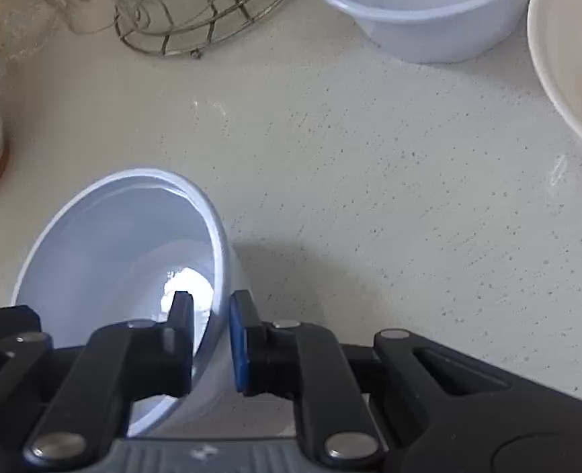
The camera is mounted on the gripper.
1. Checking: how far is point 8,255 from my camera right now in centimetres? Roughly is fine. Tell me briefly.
Maybe 29 centimetres.
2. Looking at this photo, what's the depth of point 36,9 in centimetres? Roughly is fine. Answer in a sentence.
Its depth is about 36 centimetres.
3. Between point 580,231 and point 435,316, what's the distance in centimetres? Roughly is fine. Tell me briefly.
About 7 centimetres.
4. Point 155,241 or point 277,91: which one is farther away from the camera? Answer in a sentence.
Point 277,91 is farther.
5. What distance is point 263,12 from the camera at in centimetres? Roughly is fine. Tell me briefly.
27 centimetres, roughly.
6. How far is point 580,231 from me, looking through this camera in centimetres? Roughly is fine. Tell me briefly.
Depth: 17 centimetres.
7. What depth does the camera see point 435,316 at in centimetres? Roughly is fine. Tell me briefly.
Approximately 18 centimetres.
